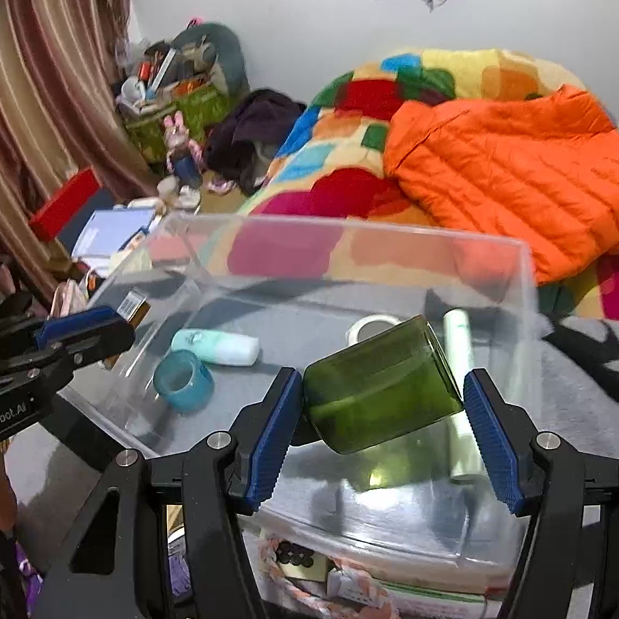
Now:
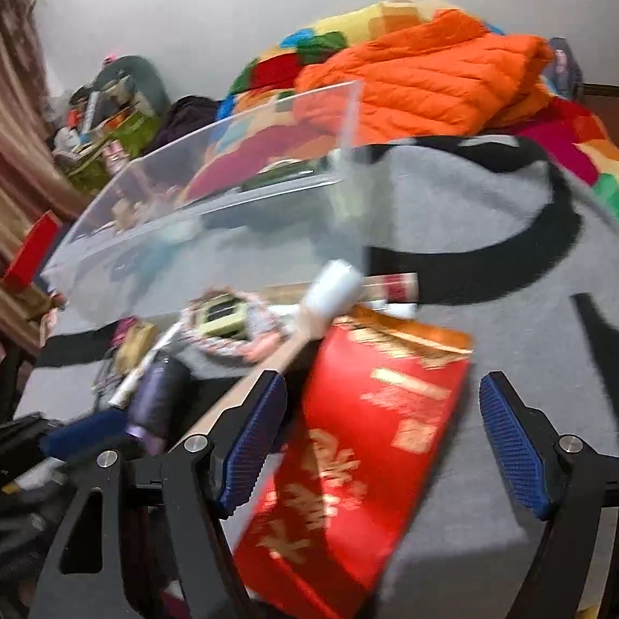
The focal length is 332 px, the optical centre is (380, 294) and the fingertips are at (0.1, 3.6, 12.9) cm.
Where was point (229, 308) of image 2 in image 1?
[305, 559]
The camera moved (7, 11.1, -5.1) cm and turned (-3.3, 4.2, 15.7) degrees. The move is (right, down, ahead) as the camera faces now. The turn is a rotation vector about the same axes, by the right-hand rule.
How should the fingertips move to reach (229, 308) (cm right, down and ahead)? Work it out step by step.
In image 1: (305, 559)
Lens distortion: too large to triangulate
Depth ≈ 16.8 cm
Right of the camera ≈ -8.3 cm
Down from the camera ≈ 0.8 cm
Offset = (right, down, depth) − fingertips = (-8.3, 0.8, 16.8) − (0.1, 3.6, 12.9) = (-8.4, -2.8, 3.9) cm
Between the fingers? no
